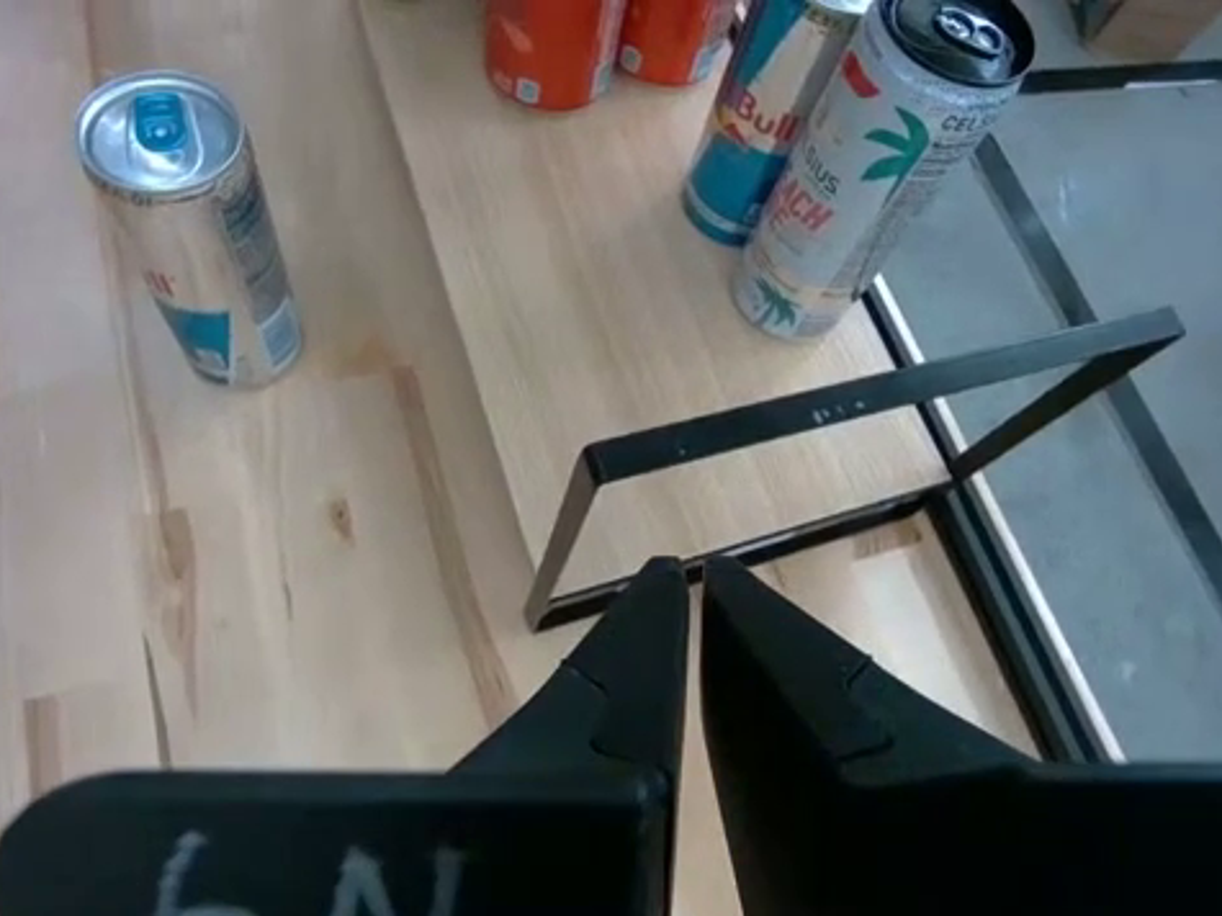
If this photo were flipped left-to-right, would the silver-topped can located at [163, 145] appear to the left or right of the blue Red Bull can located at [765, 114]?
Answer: right
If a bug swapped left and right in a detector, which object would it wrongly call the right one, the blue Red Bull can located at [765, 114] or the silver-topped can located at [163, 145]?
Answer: the silver-topped can
